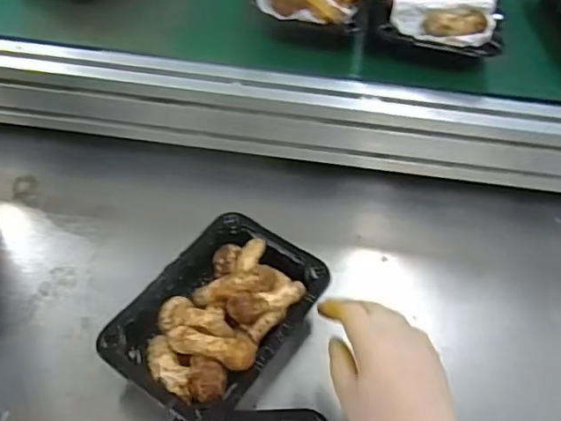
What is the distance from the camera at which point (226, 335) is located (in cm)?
47.8

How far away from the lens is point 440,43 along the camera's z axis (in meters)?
0.59

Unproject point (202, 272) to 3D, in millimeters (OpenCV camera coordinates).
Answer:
(-75, 59, 558)

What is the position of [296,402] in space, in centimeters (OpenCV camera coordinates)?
(1.3, 16.3, 50.4)

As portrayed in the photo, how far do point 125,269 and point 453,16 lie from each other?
41.8cm

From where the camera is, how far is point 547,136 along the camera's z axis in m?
0.62

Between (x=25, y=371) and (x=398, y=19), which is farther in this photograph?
(x=398, y=19)

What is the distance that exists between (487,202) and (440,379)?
33.0cm

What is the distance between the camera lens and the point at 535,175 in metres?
0.65

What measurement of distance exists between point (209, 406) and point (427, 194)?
0.38 metres

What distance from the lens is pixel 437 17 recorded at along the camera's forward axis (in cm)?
59.3

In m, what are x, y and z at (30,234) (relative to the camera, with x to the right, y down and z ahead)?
(-0.253, 0.024, 0.584)

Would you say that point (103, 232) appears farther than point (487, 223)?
No

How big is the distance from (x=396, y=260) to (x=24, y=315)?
16.57 inches

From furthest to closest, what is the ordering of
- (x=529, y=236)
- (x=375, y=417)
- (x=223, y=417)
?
(x=529, y=236) > (x=223, y=417) > (x=375, y=417)

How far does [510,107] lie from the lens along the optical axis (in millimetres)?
607

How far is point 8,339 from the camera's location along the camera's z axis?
1.718 feet

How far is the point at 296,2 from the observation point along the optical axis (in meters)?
0.58

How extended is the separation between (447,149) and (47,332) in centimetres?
45.0

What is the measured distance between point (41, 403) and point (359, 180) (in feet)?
1.39

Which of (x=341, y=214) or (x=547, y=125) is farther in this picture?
(x=341, y=214)

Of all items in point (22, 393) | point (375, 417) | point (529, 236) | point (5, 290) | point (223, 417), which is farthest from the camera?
point (529, 236)

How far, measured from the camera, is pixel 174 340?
491mm
